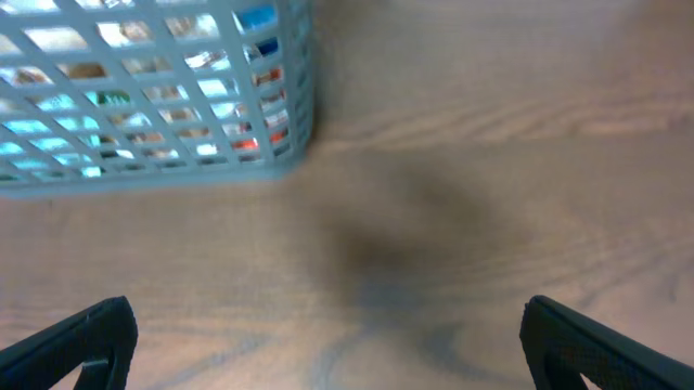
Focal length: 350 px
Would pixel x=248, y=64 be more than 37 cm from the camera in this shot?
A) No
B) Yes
A
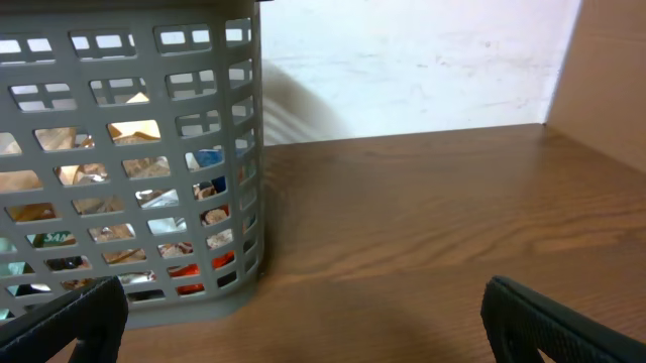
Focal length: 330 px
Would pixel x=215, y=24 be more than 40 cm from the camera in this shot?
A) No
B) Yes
A
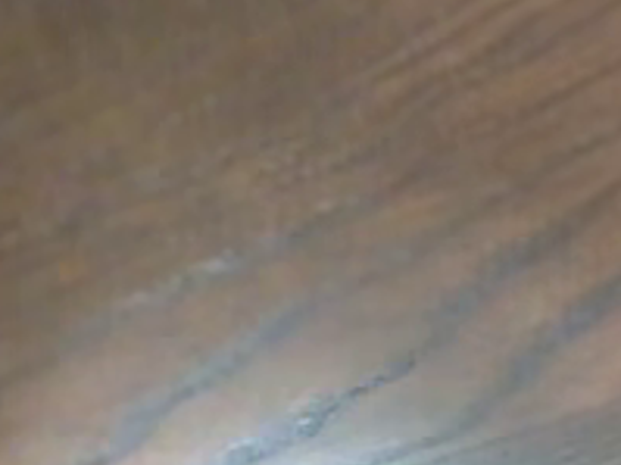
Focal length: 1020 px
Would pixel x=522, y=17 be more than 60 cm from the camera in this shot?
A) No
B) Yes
A
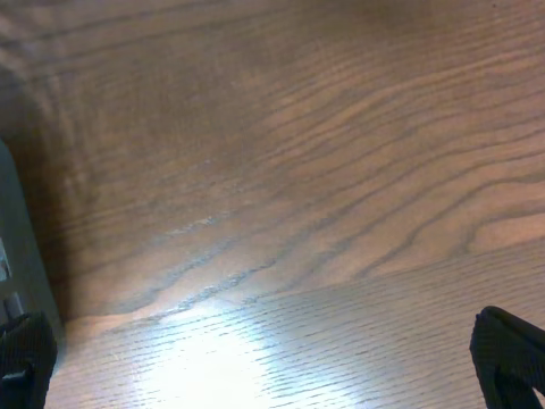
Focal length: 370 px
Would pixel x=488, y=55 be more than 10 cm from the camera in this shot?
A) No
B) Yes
B
